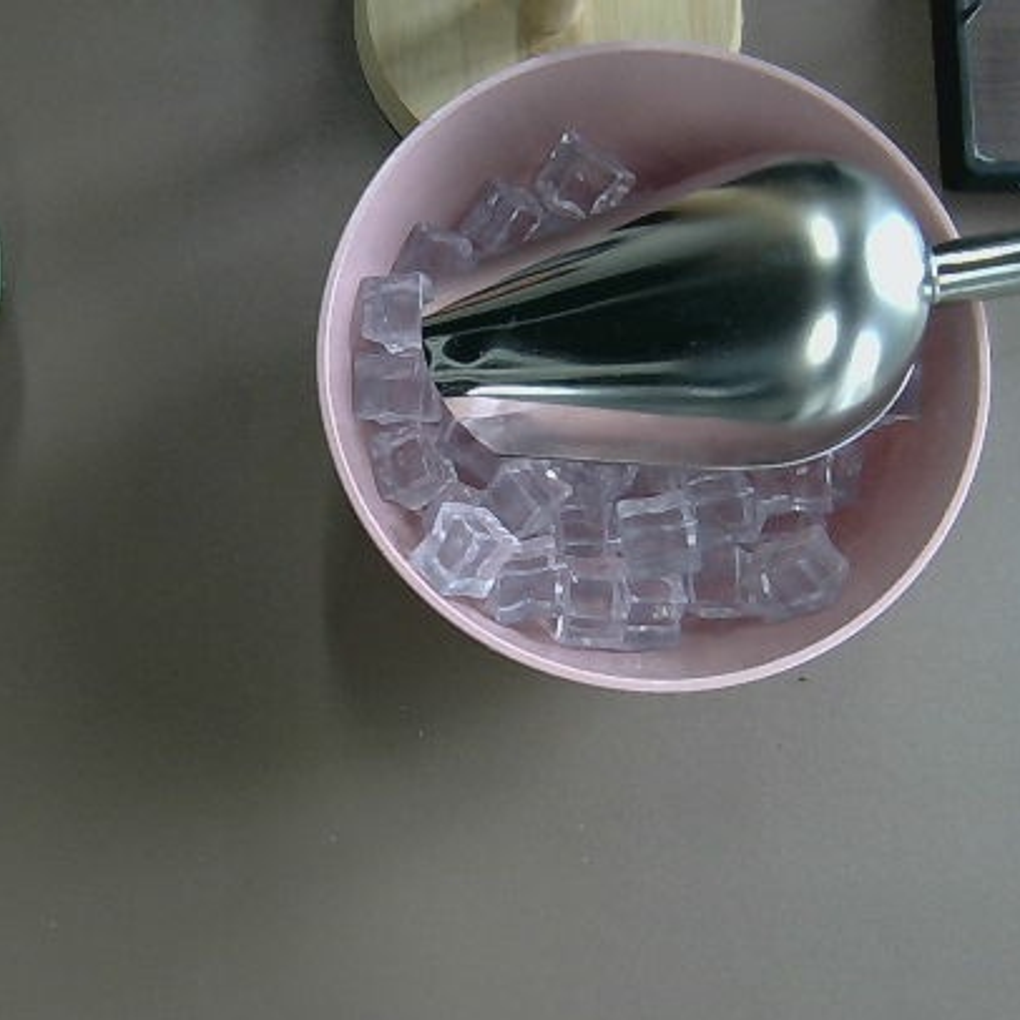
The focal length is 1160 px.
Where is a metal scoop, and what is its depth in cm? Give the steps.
Pixel: (732, 325)
Edges: (779, 161), (858, 431)
Size in pixels = √((858 − 779)² + (431 − 161)²) = 281 px
True size ≈ 8.2 cm
Distance from the camera = focal length × true size / size in pixels = 1160 × 8.2 / 281 = 33.9 cm
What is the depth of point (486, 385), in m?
0.351
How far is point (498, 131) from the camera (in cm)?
37.1
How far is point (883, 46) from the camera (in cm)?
45.6
